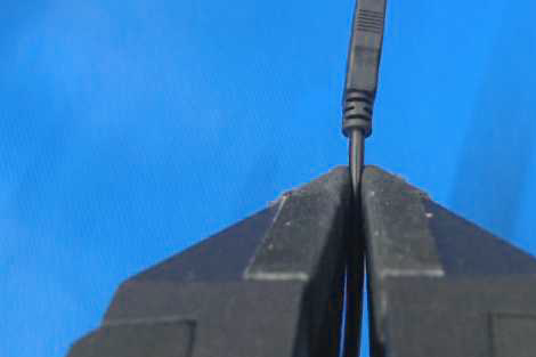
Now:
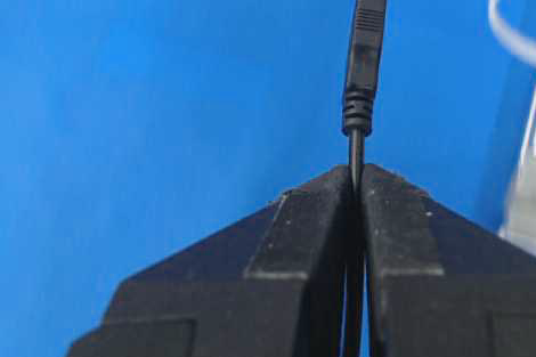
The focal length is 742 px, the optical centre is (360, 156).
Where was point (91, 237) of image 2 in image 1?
out of view
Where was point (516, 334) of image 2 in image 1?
on the gripper
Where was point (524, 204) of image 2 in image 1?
out of view
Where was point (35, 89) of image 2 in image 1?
out of view
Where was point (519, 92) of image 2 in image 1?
out of view
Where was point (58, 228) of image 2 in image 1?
out of view
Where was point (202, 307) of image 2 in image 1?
on the gripper
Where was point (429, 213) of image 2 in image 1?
on the gripper
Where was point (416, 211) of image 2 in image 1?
on the gripper
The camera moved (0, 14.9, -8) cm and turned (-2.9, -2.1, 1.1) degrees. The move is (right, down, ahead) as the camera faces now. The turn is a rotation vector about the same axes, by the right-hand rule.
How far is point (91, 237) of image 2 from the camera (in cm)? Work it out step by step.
Match in image 1: out of view, so can't triangulate
Estimated depth ≈ 23.3 cm
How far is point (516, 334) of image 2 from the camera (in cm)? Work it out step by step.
Match in image 1: it moves with the camera, so can't triangulate
Estimated depth ≈ 7.1 cm
